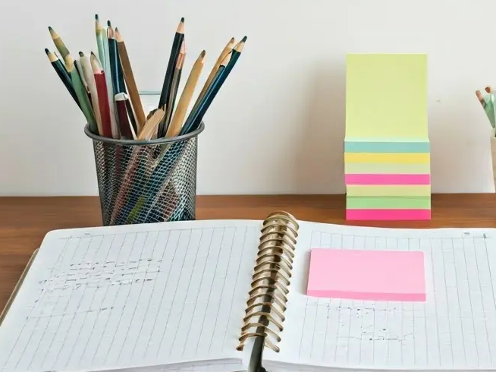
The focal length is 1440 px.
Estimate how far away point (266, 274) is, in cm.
96.9
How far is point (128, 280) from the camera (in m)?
0.977
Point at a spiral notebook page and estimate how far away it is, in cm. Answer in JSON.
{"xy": [403, 328], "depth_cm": 93.6}
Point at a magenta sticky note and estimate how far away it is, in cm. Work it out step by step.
Location: (367, 275)
Opposite edges: (309, 272), (423, 278)
Size in pixels = sqrt((423 - 309)^2 + (278 - 272)^2) = 114 px
Actual size ≈ 7.9 cm
Distance from the camera = focal length * actual size / size in pixels = 1440 * 7.9 / 114 = 99.8 cm
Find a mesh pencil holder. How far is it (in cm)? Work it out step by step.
Location: (147, 178)
Opposite edges: (97, 181), (196, 174)
Size in pixels = sqrt((196 - 97)^2 + (181 - 174)^2) = 99 px
Actual size ≈ 7.4 cm
Distance from the camera = focal length * actual size / size in pixels = 1440 * 7.4 / 99 = 107.6 cm
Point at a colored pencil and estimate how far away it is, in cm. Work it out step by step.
Location: (171, 65)
Opposite edges: (164, 126), (183, 17)
Size in pixels = sqrt((183 - 164)^2 + (126 - 17)^2) = 111 px
Actual size ≈ 8.2 cm
Distance from the camera = focal length * actual size / size in pixels = 1440 * 8.2 / 111 = 106.4 cm
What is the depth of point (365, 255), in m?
1.012
